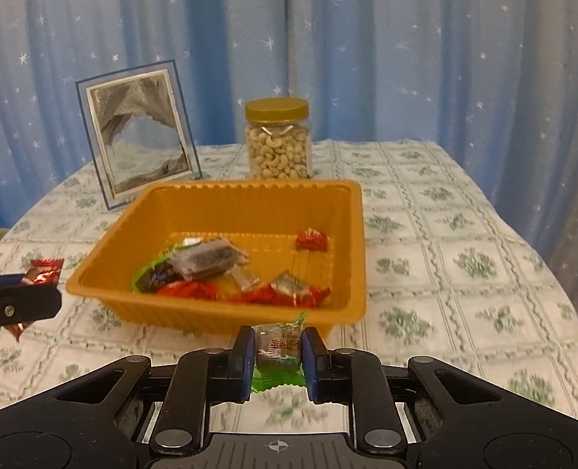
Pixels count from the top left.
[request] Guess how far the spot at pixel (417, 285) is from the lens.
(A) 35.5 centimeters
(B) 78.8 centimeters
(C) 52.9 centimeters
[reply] A
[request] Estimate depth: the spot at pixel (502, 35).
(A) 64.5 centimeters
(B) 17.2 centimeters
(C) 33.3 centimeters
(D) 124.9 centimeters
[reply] A
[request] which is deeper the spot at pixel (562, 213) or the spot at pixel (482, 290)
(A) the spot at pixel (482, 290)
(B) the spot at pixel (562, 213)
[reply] B
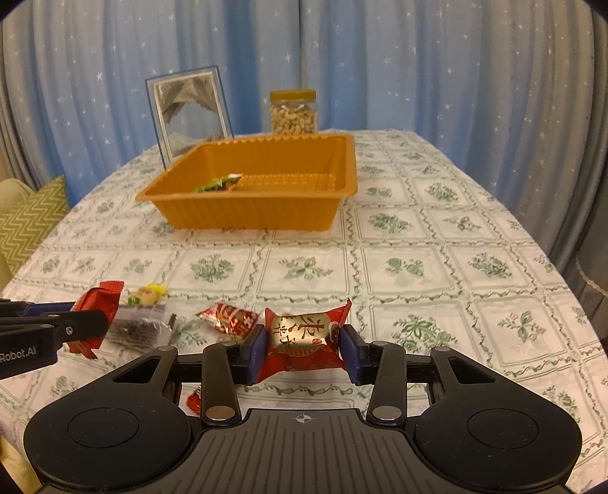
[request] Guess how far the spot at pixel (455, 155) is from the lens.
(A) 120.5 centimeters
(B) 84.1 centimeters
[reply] B
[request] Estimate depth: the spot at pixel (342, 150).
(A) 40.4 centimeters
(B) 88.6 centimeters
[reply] A
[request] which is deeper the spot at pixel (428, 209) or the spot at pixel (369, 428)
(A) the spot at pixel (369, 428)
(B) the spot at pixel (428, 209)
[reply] B
